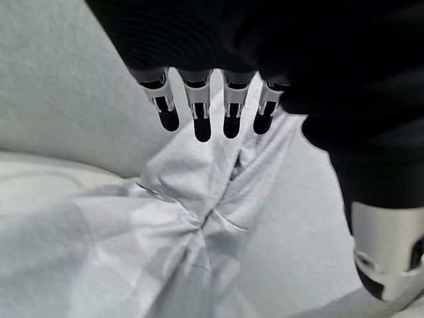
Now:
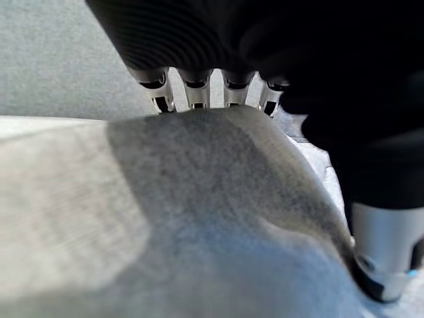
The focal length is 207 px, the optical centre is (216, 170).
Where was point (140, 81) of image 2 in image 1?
on the gripper
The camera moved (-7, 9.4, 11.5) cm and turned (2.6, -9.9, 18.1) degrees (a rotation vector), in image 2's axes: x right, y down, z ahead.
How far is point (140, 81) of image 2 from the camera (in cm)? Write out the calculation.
Same point in image 1: it moves with the camera, so can't triangulate
Depth: about 10.4 cm
